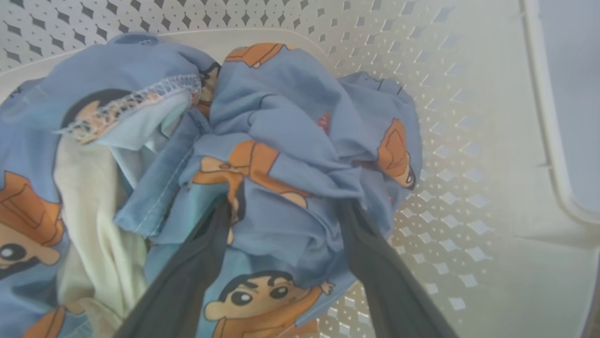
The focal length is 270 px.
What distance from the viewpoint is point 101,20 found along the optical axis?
12.5cm

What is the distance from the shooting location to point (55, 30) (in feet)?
0.394

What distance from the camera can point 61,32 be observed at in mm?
122

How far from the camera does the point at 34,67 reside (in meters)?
0.131

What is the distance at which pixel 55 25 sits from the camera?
117 millimetres
